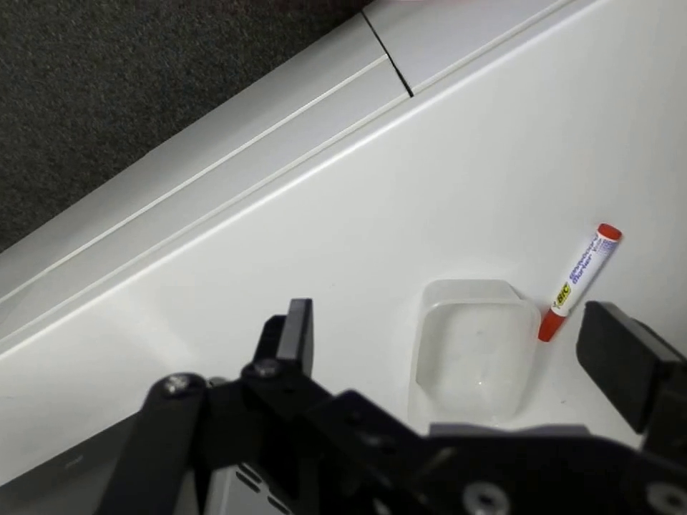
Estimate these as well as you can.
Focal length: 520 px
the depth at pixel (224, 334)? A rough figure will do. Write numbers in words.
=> fifty-two centimetres
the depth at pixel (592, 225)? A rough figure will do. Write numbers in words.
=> forty-seven centimetres
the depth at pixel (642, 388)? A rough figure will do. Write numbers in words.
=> thirteen centimetres
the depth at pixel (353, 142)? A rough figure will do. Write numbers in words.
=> forty-two centimetres
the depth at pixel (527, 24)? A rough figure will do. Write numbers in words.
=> forty-one centimetres
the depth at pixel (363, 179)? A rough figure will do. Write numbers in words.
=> forty-three centimetres
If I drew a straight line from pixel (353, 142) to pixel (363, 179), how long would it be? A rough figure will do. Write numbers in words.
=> three centimetres
